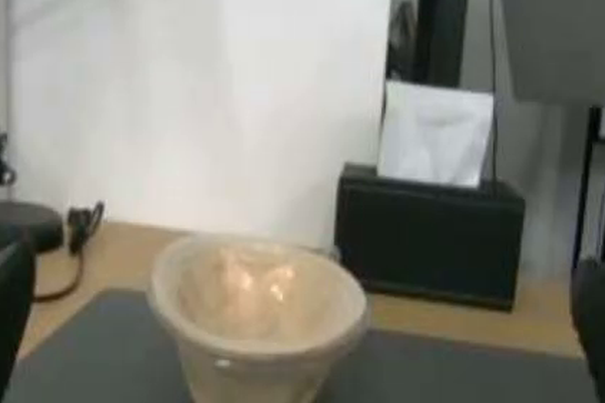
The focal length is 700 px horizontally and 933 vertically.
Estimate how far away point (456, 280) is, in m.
0.752
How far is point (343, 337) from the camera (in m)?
0.428
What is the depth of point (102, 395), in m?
0.516
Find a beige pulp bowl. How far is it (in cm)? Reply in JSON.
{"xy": [260, 313], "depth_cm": 56.2}
